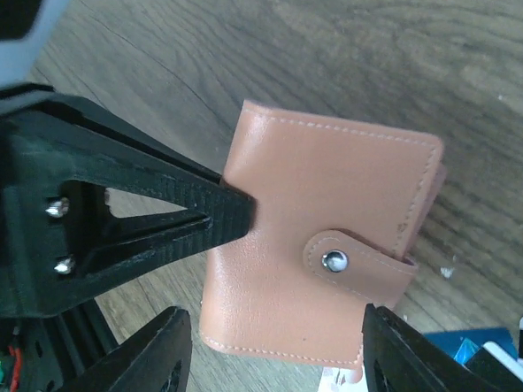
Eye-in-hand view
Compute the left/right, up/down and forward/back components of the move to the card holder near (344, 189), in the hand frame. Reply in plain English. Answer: I can touch the card holder near (344, 189) with my fingertips by moving 24mm right, 23mm up and 43mm forward.
